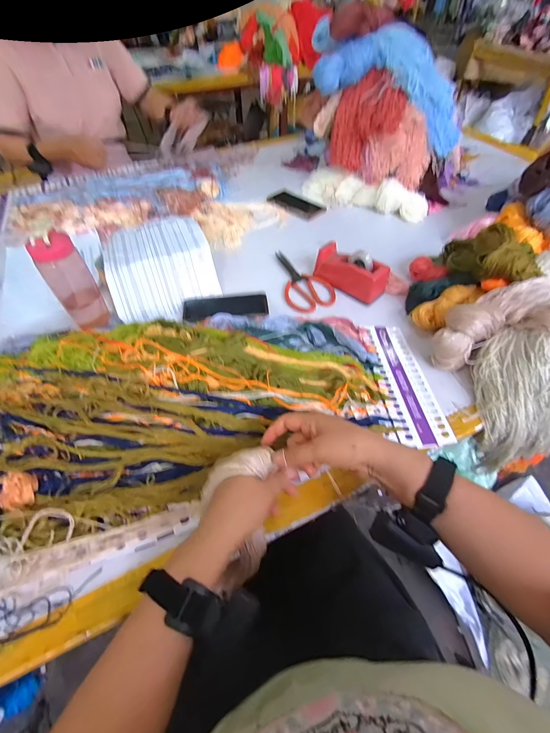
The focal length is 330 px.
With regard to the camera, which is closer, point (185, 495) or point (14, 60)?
point (185, 495)

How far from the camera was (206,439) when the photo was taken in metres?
0.466

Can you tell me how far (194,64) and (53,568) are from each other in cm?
275.2

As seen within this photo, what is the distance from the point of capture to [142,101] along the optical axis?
1184mm

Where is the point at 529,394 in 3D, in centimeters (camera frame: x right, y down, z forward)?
(37.3, 4.1, 48.9)

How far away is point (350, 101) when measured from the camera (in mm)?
867

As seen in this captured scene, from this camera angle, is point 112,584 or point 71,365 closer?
point 112,584

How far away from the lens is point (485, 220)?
75.5 centimetres

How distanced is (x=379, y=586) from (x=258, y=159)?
1.247 m

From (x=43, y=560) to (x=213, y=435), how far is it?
24.2 centimetres

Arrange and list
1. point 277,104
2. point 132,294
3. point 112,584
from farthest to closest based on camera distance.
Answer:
point 277,104
point 132,294
point 112,584

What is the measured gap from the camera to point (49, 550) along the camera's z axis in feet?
1.299

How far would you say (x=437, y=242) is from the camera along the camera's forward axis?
836 millimetres

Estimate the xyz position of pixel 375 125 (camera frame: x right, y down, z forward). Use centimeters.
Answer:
(25.7, -61.7, 85.2)

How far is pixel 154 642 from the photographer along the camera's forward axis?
27.0cm

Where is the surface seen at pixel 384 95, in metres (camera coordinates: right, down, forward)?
(0.270, -0.671, 0.824)

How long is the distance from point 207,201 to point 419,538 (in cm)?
91.1

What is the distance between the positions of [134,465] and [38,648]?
0.200m

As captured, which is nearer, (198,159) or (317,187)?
(317,187)

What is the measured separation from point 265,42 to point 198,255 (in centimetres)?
206.2

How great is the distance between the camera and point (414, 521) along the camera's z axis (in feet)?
1.126

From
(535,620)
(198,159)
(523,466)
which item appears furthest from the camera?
(198,159)

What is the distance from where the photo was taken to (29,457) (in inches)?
16.91
